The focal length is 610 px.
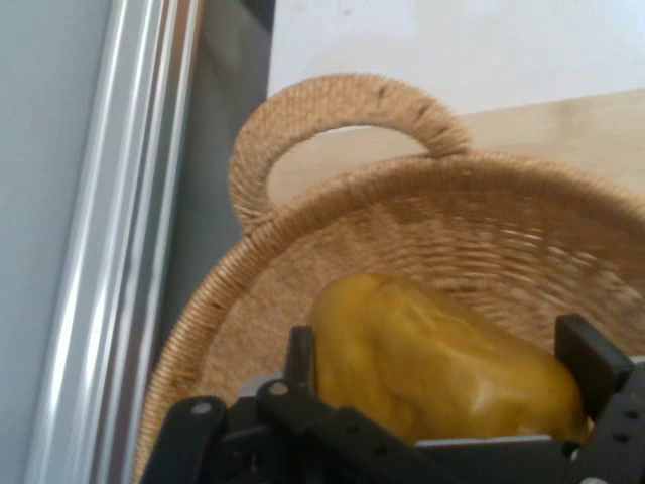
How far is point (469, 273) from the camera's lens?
311 millimetres

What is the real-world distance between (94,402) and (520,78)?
384mm

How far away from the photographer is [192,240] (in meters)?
0.656

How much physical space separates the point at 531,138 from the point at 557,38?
6.3 centimetres

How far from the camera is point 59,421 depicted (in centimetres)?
46.7

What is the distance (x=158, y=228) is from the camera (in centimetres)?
54.4

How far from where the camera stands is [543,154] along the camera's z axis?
12.76 inches

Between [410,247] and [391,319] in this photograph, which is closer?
[391,319]

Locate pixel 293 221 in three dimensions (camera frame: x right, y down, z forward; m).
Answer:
(-0.014, -0.009, 0.287)

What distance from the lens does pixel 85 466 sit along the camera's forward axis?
0.460m

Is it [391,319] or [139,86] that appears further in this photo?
[139,86]

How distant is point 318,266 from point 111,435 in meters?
0.268

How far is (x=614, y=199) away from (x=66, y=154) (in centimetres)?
44.2

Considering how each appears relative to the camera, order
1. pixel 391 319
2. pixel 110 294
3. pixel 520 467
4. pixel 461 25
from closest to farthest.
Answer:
pixel 520 467
pixel 391 319
pixel 461 25
pixel 110 294

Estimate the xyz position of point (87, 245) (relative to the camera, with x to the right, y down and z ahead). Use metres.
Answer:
(-0.195, 0.004, 0.507)

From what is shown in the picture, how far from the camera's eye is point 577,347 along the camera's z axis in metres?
0.160

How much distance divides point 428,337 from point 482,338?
14 millimetres

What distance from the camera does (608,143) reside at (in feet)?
1.026

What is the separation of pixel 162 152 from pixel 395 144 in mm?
270

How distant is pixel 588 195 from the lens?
24.0 centimetres

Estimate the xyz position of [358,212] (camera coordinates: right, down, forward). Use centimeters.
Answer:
(1.7, -1.4, 29.4)

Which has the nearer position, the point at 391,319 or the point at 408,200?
the point at 391,319

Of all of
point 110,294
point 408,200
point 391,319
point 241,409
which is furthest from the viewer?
point 110,294
